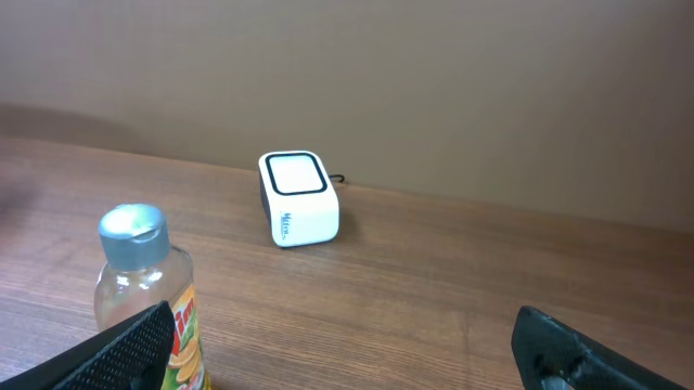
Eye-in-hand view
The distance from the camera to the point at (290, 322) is thirty-four centimetres.
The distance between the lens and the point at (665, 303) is forty-one centimetres.
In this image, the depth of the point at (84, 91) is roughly sixty-eight centimetres.
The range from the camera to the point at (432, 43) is fifty-three centimetres.
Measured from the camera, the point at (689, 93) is forty-nine centimetres away.
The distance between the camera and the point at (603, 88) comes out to fifty-one centimetres.
